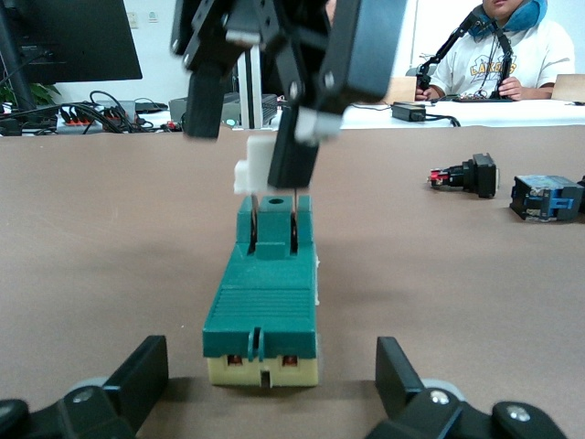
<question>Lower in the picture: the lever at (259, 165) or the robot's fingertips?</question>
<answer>the robot's fingertips</answer>
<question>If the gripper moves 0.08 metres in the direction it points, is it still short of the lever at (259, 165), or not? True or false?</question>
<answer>false</answer>
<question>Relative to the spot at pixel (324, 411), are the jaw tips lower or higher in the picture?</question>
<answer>higher</answer>
